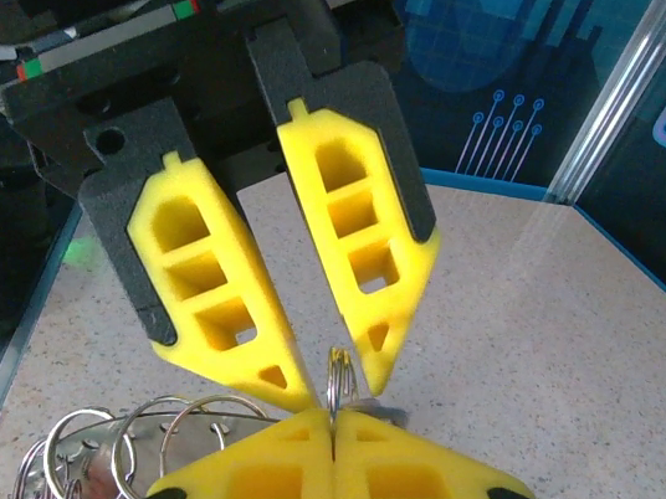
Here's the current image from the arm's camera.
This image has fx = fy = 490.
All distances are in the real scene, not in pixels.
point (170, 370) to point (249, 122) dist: 25.4 centimeters
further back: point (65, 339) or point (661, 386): point (661, 386)
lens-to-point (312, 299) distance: 44.0 centimeters
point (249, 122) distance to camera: 13.3 centimeters
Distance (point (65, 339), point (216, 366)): 28.8 centimeters
